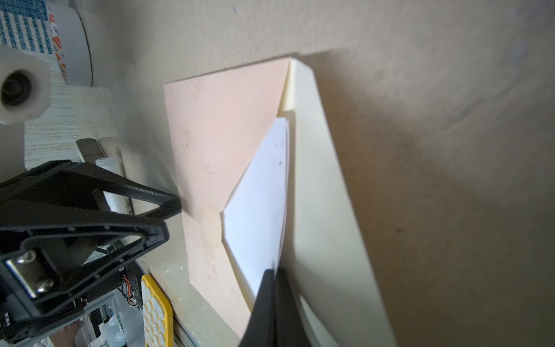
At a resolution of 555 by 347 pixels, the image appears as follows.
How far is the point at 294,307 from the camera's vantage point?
2.74 inches

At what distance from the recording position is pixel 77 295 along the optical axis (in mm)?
121

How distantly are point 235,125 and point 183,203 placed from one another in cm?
9.4

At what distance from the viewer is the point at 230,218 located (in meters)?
0.112

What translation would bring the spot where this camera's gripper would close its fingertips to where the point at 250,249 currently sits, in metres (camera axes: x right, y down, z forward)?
(-0.012, -0.011, 0.011)

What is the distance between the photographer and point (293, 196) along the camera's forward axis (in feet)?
0.265

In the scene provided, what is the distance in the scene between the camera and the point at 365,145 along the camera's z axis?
6.0 centimetres

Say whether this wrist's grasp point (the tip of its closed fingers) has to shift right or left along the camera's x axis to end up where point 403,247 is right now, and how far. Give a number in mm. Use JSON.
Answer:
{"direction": "right", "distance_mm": 41}

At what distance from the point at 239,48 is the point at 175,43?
0.057 metres

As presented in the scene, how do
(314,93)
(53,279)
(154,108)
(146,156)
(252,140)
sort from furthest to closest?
(146,156), (154,108), (53,279), (252,140), (314,93)

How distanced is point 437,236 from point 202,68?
118 mm

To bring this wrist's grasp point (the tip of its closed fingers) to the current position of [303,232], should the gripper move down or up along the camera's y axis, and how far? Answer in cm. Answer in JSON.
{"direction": "up", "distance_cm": 2.6}

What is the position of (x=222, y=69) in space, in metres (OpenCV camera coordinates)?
(-0.025, -0.045, 0.093)

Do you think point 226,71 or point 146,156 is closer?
point 226,71

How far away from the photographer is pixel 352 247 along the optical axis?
0.071m

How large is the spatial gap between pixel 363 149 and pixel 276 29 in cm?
5.0

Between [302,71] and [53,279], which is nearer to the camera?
[302,71]

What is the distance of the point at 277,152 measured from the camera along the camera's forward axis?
79 mm

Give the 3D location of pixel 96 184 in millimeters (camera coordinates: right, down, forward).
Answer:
(-131, 9, 145)

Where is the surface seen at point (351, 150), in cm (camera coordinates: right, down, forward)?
(2.5, -0.6, 6.3)

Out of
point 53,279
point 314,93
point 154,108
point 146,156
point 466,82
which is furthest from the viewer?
point 146,156

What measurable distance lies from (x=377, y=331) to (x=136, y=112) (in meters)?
0.228

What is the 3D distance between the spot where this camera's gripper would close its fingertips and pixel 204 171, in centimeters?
7.0

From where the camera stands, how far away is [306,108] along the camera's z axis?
6.9cm

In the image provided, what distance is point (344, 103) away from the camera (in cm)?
6.1

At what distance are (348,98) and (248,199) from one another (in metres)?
0.062

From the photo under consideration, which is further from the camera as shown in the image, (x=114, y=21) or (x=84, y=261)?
(x=114, y=21)
